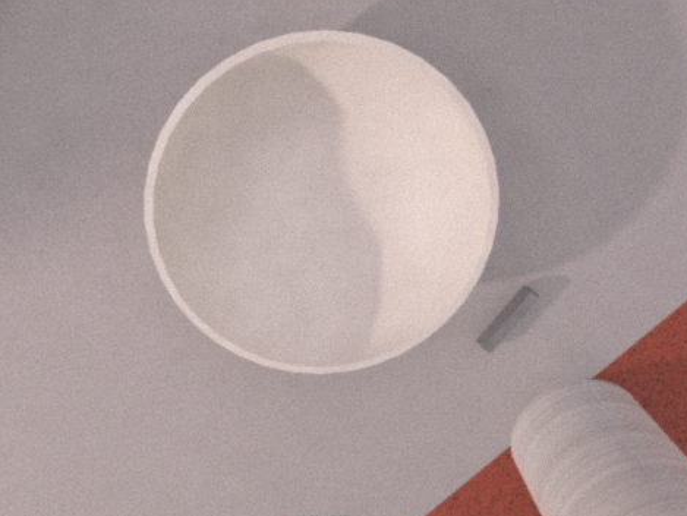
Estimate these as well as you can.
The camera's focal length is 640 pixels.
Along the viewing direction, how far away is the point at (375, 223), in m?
0.269 metres, roughly.
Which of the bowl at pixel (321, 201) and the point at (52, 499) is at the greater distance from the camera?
the point at (52, 499)
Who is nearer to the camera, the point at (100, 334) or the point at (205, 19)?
It looks like the point at (205, 19) is nearer.
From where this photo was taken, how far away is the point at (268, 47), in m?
Approximately 0.206 metres.
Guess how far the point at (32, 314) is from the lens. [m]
Approximately 0.274 metres.
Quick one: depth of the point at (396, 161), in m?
It's 0.260 metres away.
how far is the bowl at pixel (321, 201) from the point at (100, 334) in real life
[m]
roughly 0.117 metres
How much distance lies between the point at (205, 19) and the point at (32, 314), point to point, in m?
Somewhere around 0.146 metres.
